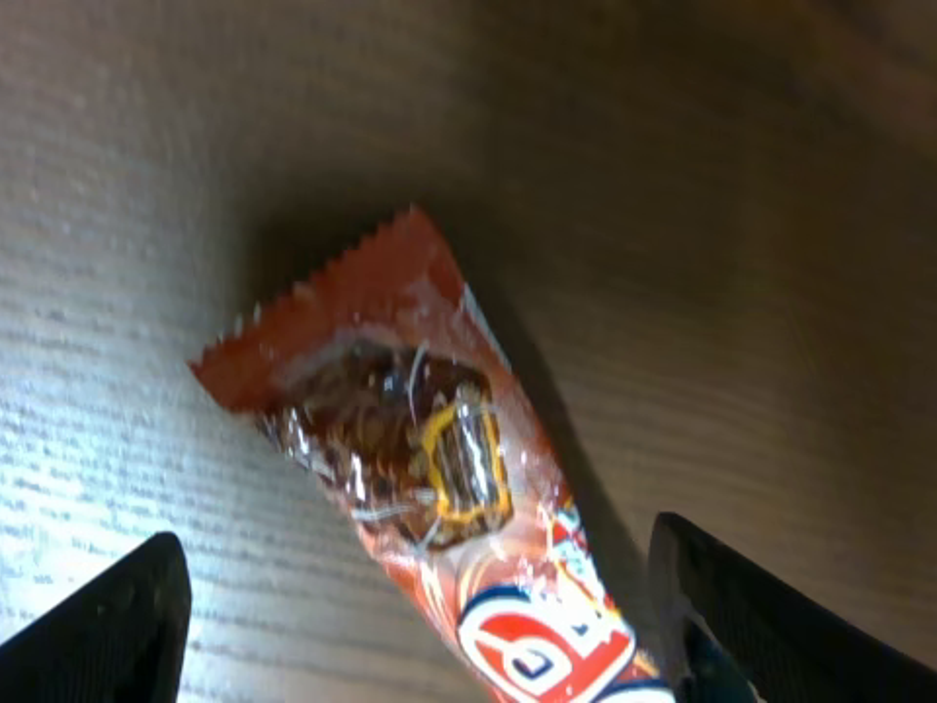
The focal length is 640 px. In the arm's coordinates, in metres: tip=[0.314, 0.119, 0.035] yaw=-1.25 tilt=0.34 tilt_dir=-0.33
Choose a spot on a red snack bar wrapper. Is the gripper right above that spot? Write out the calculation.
Red snack bar wrapper: pixel (364, 372)
Going straight down, the gripper lands at: (372, 506)
Error right in the picture: about -0.002 m
Error up in the picture: about 0.027 m
Picture right, in the arm's axes = (cos(yaw), sin(yaw)) = (cos(-1.25), sin(-1.25)) = (0.315, -0.949)
Picture up, in the arm's axes = (-sin(yaw), cos(yaw)) = (0.949, 0.315)
Move = error right * picture right + error up * picture up = -0.002 * (0.315, -0.949) + 0.027 * (0.949, 0.315) = (0.025, 0.010) m
New position = tip + move = (0.314, 0.119) + (0.025, 0.010) = (0.339, 0.129) m
Distance to move = sqrt(0.025^2 + 0.010^2) = 0.027 m
Lined up (within 0.02 m)? 0.027 >= 0.02, so no
